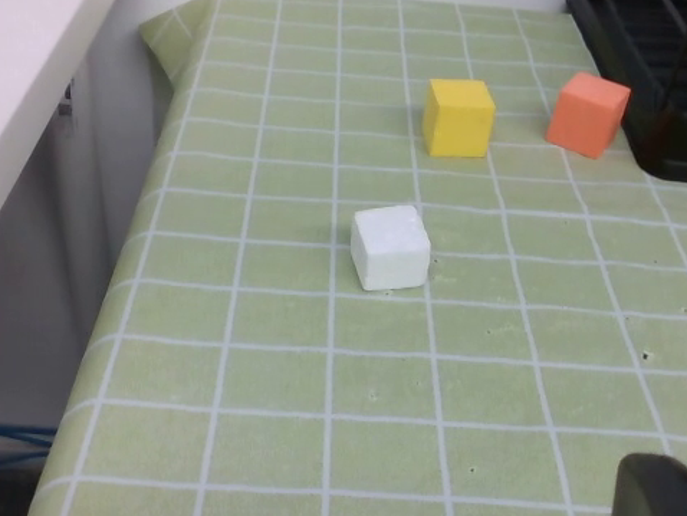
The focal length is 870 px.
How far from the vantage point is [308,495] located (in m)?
0.35

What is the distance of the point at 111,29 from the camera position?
0.85m

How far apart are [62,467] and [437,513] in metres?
0.15

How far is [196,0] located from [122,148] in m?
0.20

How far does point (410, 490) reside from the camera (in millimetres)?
357

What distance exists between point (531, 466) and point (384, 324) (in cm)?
10.6

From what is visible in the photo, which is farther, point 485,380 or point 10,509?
point 10,509

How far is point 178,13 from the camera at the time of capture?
81.4 cm

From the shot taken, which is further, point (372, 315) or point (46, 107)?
point (46, 107)

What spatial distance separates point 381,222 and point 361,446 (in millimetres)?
131

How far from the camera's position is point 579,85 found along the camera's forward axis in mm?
585

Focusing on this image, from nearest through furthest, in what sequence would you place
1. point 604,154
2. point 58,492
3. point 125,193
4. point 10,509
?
1. point 58,492
2. point 604,154
3. point 125,193
4. point 10,509

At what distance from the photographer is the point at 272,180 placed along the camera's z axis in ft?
1.77

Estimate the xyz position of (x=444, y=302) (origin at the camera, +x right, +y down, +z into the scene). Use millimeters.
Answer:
(53, 24, 457)

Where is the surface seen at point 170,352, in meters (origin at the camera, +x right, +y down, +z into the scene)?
(-0.083, 0.045, 0.413)

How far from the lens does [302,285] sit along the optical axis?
459mm

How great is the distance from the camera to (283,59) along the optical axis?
679mm
